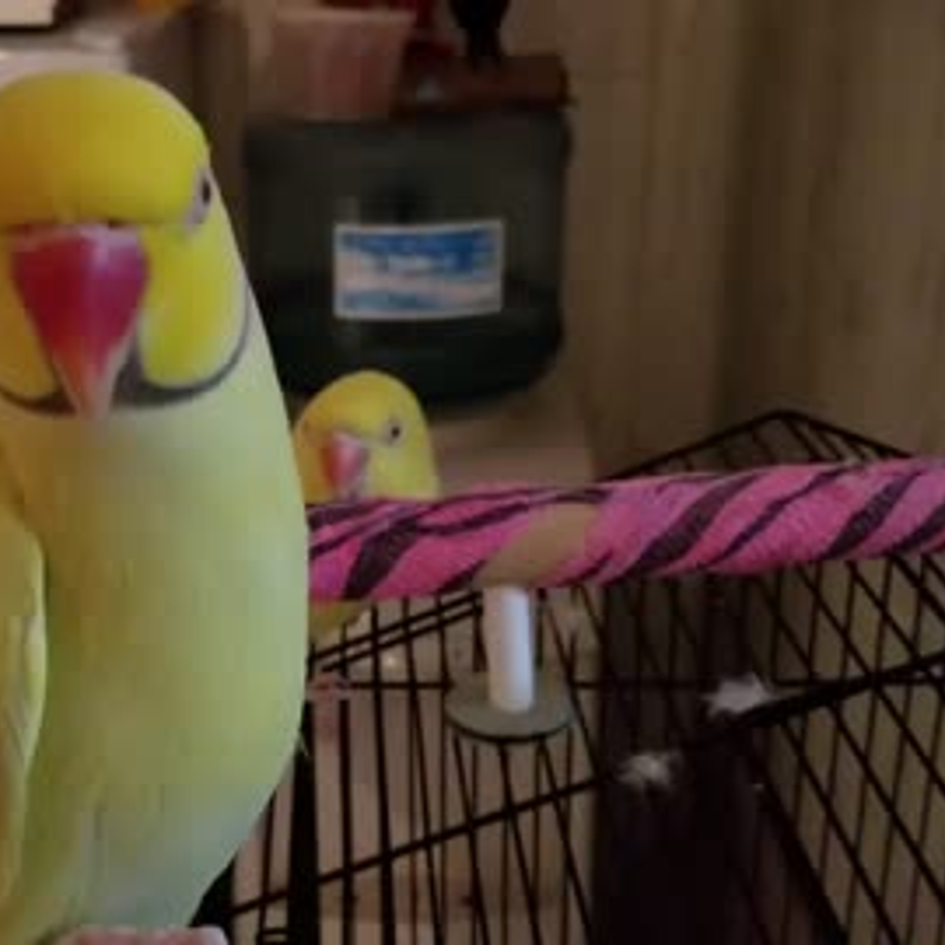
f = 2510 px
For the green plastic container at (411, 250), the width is 0.27 m.
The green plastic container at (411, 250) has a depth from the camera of 2.12 m.
